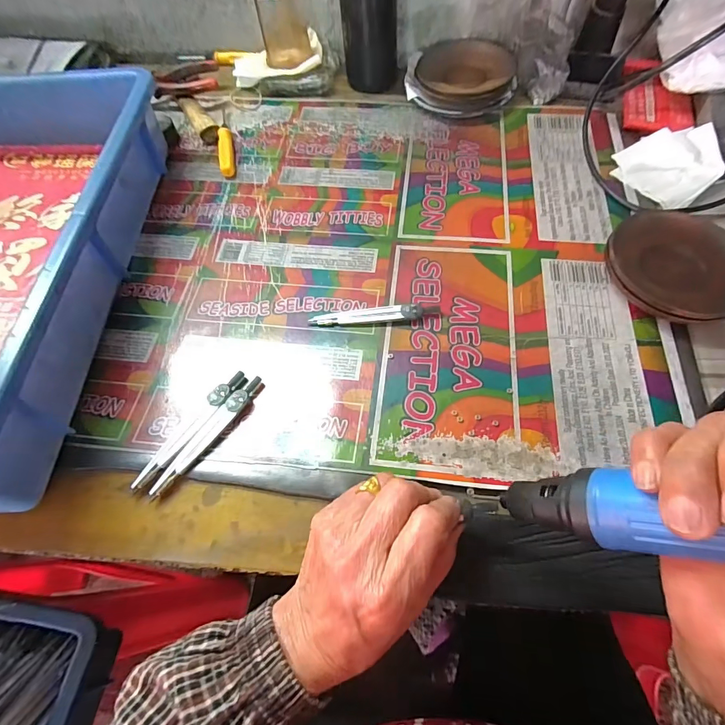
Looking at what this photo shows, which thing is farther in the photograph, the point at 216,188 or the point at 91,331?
the point at 216,188

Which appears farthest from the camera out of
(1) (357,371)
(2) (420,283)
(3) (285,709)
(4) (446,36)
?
(4) (446,36)

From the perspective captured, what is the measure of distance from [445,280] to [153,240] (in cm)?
29.1

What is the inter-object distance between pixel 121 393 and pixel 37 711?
0.818ft

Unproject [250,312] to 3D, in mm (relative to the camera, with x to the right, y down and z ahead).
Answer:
(-98, -44, 363)

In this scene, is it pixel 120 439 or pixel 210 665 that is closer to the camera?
pixel 210 665

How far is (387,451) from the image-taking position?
0.937 feet

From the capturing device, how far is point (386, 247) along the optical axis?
1.279ft

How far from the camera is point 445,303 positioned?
35.3cm

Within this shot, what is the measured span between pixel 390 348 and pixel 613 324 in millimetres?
192

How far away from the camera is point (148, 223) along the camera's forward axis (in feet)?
1.389

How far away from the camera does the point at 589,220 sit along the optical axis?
0.390 meters

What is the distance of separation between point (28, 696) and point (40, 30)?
0.775 meters

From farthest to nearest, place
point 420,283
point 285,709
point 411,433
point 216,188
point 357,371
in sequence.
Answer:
point 216,188 > point 420,283 > point 357,371 > point 411,433 > point 285,709

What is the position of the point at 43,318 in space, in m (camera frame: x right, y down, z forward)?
(-0.210, -0.028, 0.277)

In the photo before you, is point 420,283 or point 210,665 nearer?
point 210,665

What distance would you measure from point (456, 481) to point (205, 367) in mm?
216

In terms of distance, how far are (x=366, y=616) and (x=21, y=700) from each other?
0.333 metres

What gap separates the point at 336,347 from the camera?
33.6 centimetres

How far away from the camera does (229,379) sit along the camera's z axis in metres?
0.323

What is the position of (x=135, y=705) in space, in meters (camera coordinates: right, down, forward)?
(-0.116, 0.177, 0.205)

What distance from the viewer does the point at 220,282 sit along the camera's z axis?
38.2 centimetres

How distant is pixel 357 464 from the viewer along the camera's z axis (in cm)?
28.3
